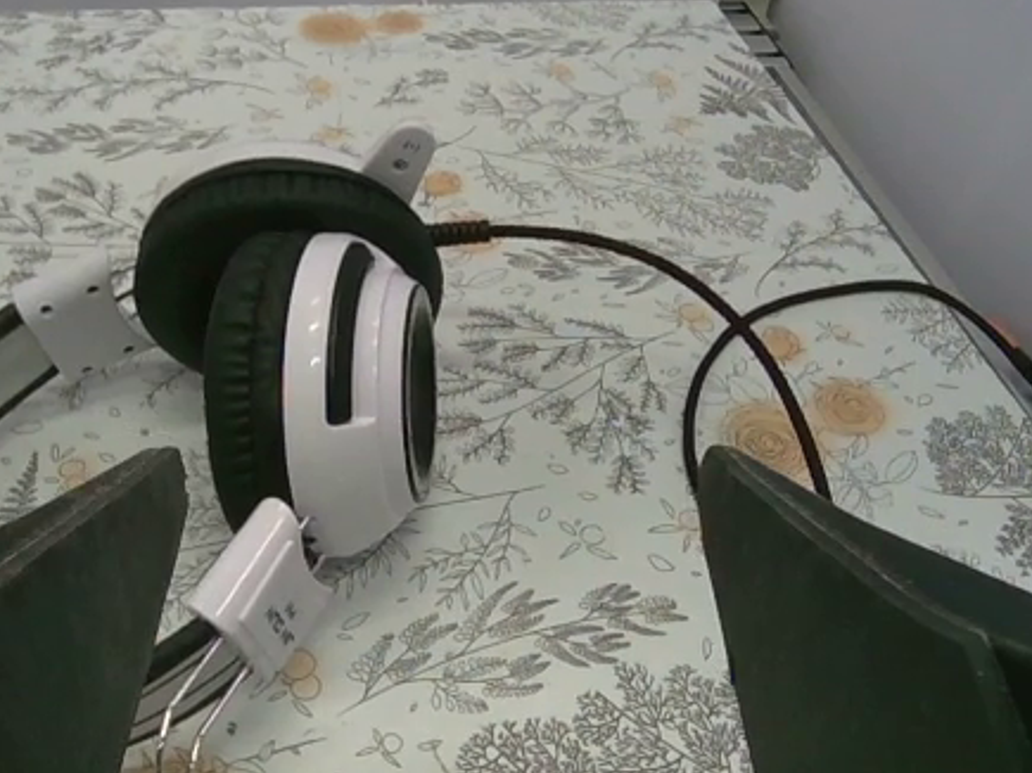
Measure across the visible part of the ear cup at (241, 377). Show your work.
Physical size ≈ 2.1 cm
Edge pixels: (204, 375), (280, 381)
Apparent size = √((280 − 204)² + (381 − 375)²) = 76 px
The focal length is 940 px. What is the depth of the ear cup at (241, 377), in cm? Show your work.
Distance from the camera = focal length × physical size / apparent size = 940 × 2.1 / 76 = 26.0 cm
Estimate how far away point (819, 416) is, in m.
0.364
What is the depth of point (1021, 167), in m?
0.427
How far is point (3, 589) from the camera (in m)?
0.090
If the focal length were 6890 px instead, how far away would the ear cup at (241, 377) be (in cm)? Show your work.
Distance from the camera = focal length × physical size / apparent size = 6890 × 2.1 / 76 = 190.4 cm
